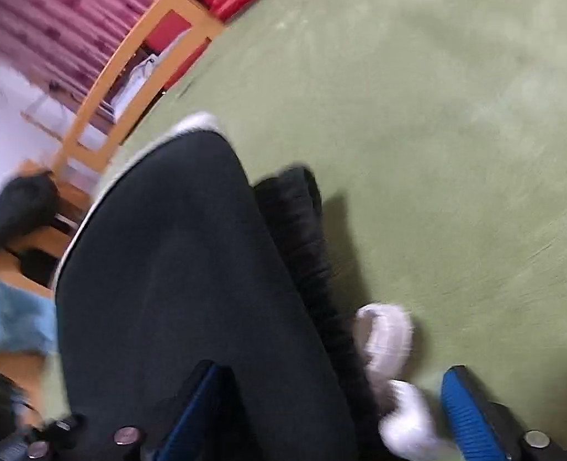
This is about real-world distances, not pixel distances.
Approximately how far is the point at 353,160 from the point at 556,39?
15.1 cm

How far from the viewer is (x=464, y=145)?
142 millimetres

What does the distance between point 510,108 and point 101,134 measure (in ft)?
7.380

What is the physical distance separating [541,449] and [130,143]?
47.04 inches

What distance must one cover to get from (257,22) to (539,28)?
69.2 cm

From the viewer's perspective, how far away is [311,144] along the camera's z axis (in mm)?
239

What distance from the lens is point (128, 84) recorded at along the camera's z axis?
6.100 feet

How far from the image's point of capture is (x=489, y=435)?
0.195ft

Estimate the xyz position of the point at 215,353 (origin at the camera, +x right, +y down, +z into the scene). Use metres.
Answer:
(-0.027, 0.046, 0.123)

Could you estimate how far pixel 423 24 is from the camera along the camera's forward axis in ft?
0.742

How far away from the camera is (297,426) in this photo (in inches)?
3.74

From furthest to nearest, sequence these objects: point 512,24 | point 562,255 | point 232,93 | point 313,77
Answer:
point 232,93 → point 313,77 → point 512,24 → point 562,255

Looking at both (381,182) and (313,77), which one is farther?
(313,77)

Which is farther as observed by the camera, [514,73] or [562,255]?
[514,73]

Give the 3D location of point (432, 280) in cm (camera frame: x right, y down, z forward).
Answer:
(5.7, 1.9, 12.1)

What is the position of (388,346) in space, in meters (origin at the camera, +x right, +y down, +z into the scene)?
(0.037, 0.041, 0.111)

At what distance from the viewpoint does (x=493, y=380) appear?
8.6cm

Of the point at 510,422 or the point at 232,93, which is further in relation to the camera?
the point at 232,93

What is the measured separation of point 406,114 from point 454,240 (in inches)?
3.73

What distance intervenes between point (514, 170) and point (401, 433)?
0.112m

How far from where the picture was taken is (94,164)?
3.864 ft

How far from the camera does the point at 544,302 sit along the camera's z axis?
0.085m

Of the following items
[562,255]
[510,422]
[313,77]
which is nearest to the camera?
[510,422]
